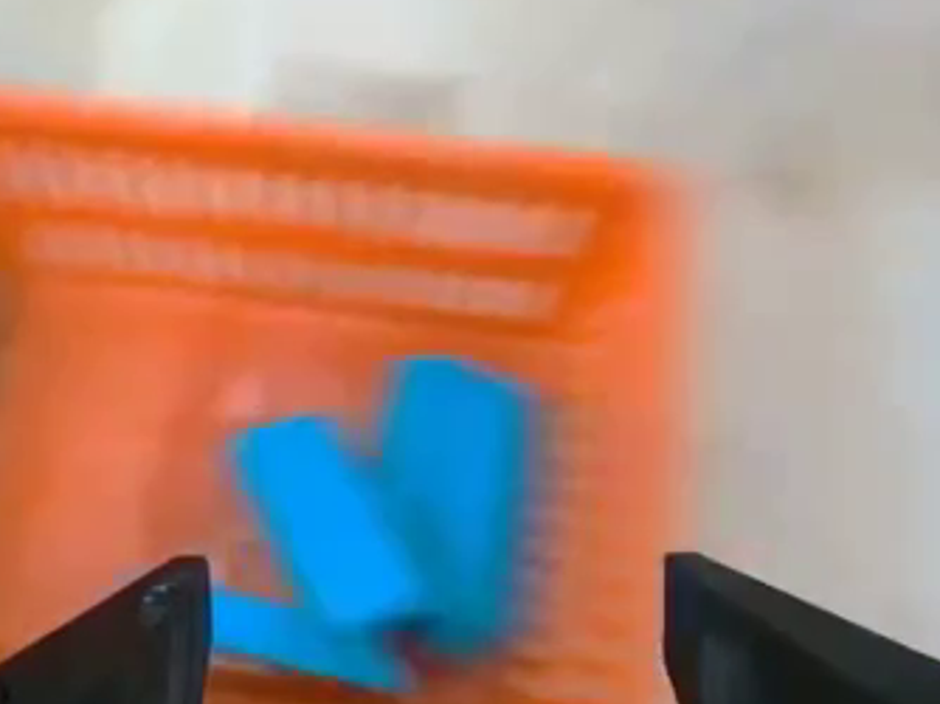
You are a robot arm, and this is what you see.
how to center the jaws on the orange tray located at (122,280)? left or right, up or down, how much
A rough figure will do. Use a full sentence.
For a straight-on approach to the orange tray, shift the end effector 0.06 meters left and 0.01 meters up.

Along the gripper's pointing direction, how far is the fingertip plane from the orange tray? A rough figure will do. Use a full sentence.
The approach depth from the fingertips to the orange tray is about 0.12 meters.

